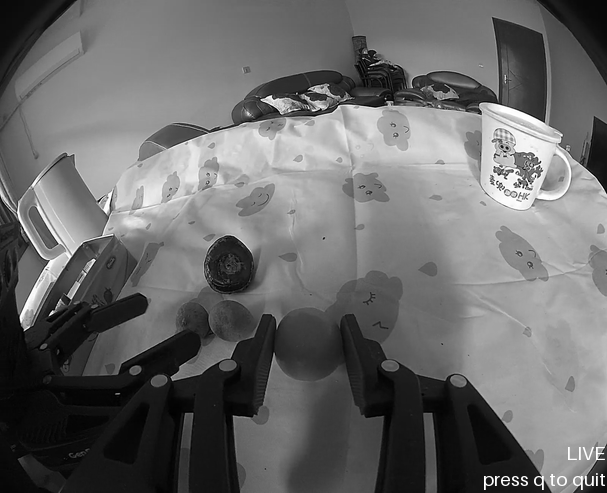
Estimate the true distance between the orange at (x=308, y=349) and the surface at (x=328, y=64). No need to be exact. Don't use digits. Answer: Four thousand seventy-five millimetres.
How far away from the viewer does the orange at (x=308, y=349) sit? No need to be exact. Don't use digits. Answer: One hundred three millimetres.
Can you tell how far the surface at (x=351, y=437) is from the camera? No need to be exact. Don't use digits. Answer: Ninety millimetres.
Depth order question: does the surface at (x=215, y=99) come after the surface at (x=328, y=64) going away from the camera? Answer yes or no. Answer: No.
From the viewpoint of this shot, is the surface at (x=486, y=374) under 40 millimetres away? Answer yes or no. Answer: No.
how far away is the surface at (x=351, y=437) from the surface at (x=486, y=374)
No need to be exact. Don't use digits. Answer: Eighty-two millimetres.
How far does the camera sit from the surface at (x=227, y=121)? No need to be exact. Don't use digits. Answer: Two thousand two hundred thirty-six millimetres.
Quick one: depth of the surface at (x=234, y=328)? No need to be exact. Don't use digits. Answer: One hundred thirty-three millimetres.
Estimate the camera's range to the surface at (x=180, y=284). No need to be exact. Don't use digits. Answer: One hundred ninety millimetres.
